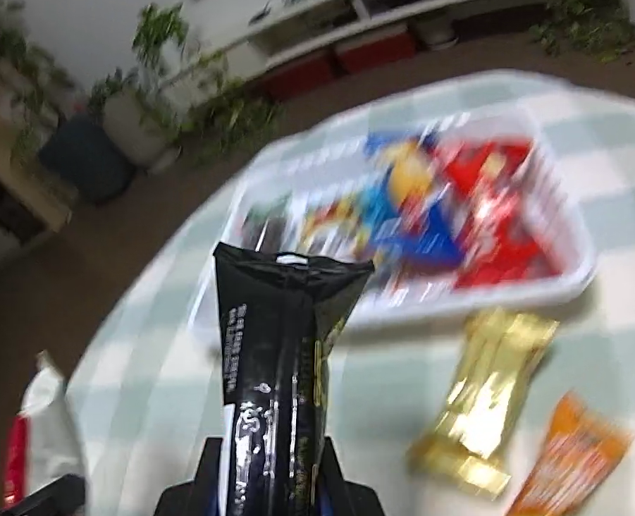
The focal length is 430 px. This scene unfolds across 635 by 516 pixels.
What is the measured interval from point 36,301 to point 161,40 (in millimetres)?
1524

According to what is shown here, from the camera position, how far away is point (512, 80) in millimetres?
392

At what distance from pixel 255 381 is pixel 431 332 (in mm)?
165

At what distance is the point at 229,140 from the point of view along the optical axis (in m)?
2.047

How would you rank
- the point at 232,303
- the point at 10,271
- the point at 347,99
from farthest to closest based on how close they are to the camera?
the point at 10,271
the point at 347,99
the point at 232,303

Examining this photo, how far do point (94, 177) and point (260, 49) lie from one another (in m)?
1.129

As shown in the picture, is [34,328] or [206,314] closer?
[206,314]

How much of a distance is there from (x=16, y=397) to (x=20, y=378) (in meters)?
0.107

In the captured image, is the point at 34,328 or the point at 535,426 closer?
the point at 535,426

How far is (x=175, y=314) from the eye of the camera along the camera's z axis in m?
0.383

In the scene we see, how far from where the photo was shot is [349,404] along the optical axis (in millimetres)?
232

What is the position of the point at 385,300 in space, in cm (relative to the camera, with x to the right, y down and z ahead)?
(4.0, 2.4, 24.7)

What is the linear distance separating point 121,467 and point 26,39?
2479mm

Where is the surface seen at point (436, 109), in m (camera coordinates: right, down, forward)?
(0.123, -0.155, 0.414)

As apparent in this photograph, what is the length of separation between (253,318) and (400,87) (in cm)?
165.4

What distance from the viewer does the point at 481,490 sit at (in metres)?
0.162

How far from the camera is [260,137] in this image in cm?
189.2

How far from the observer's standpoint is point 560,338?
0.200 metres

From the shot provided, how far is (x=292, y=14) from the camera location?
1573 millimetres

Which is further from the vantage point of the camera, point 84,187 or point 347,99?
point 84,187

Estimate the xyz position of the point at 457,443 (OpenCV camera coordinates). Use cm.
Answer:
(6.4, 7.9, 17.1)

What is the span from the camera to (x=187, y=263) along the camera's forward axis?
439 millimetres

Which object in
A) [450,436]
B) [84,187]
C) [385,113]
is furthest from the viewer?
[84,187]
